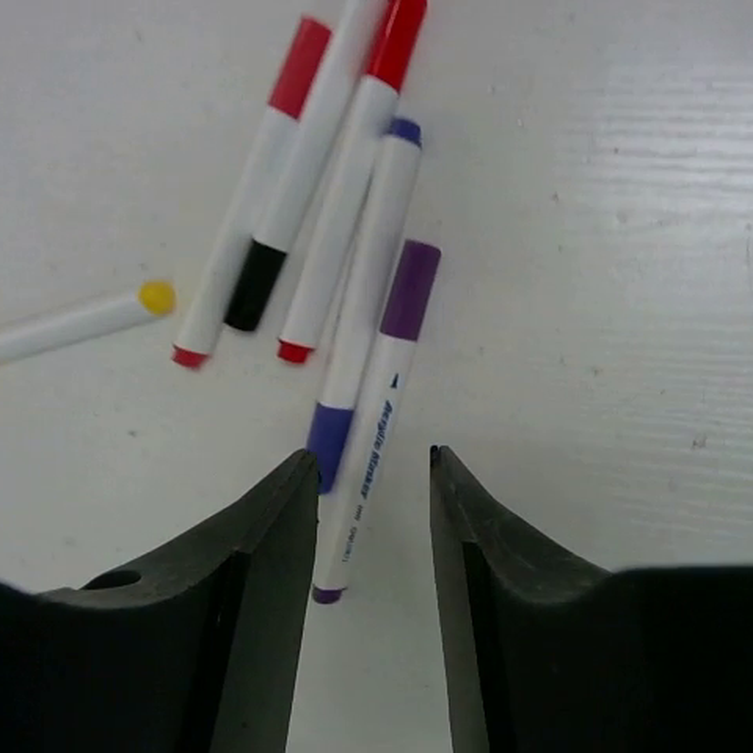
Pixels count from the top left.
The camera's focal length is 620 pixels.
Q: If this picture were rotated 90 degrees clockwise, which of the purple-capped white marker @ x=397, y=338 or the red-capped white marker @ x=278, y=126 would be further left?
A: the purple-capped white marker
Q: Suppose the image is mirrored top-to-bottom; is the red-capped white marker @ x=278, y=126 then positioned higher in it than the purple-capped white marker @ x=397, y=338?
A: no
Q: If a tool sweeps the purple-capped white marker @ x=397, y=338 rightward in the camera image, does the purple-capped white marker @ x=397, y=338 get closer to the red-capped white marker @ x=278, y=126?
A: no
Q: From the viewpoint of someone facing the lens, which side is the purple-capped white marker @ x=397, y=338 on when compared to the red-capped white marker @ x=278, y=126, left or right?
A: left
